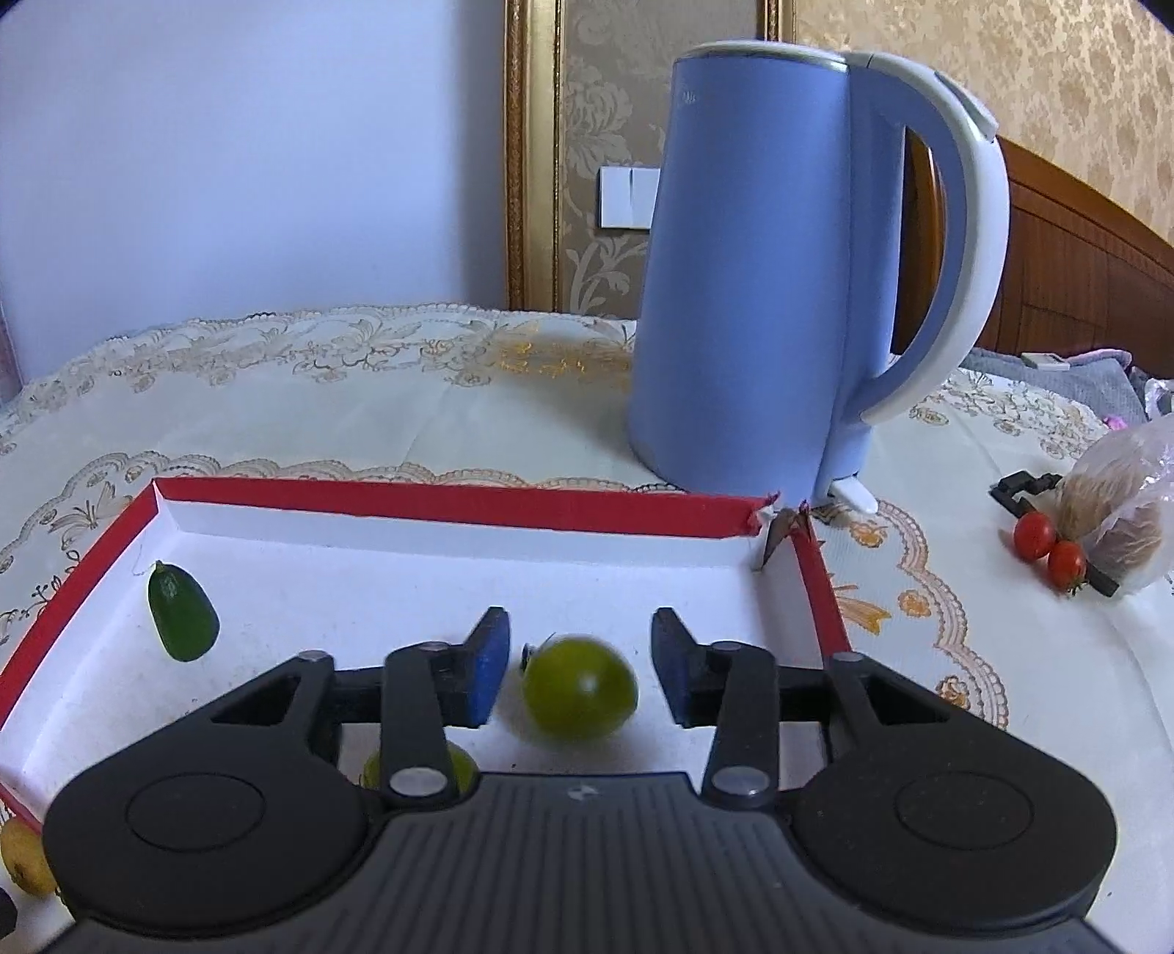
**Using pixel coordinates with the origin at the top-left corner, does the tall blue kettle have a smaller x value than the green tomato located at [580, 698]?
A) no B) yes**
A

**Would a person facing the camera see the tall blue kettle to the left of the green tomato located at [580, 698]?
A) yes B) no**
A

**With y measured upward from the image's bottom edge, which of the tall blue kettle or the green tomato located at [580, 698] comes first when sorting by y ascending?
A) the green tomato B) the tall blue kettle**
A

